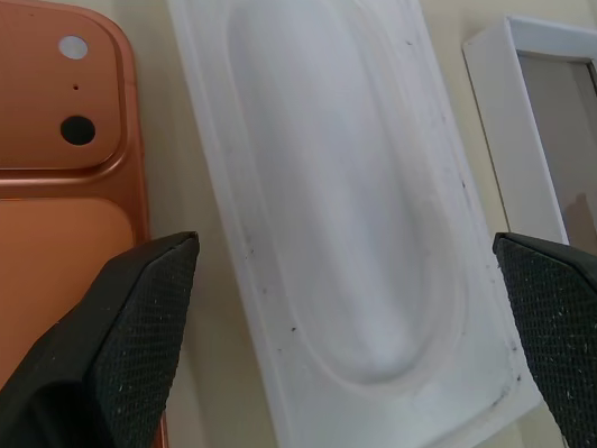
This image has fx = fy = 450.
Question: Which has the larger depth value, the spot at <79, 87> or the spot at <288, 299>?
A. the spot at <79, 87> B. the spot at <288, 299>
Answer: B

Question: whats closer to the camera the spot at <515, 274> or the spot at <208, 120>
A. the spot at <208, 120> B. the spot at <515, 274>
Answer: B

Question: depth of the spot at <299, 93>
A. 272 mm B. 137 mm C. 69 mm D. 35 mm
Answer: B

